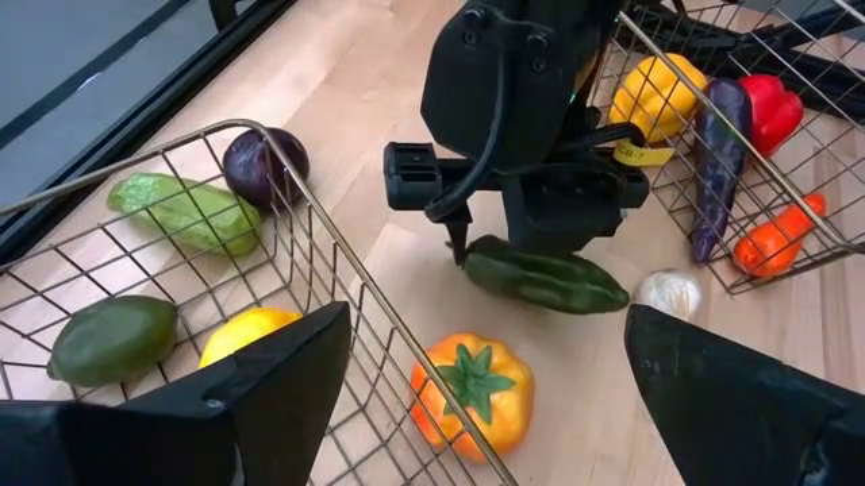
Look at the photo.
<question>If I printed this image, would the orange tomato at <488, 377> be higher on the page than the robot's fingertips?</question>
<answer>No</answer>
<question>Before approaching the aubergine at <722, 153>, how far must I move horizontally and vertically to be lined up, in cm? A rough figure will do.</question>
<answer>Right: 25 cm and up: 0 cm</answer>
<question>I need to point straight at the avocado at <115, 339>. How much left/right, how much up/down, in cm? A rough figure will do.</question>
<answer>Left: 21 cm and down: 9 cm</answer>
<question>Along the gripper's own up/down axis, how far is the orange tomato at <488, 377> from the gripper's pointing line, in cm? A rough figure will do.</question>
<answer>Down: 11 cm</answer>
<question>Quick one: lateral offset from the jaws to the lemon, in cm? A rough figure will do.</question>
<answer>Left: 12 cm</answer>
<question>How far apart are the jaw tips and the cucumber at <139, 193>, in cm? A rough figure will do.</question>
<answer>34 cm</answer>
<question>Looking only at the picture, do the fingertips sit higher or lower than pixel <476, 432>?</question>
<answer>Higher</answer>
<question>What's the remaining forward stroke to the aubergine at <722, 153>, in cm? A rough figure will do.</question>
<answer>30 cm</answer>
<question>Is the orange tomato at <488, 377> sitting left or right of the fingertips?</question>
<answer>Right</answer>
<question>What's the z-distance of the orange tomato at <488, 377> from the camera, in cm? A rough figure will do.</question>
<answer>27 cm</answer>
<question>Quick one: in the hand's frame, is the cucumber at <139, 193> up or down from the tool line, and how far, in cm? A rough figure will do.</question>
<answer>Down: 2 cm</answer>
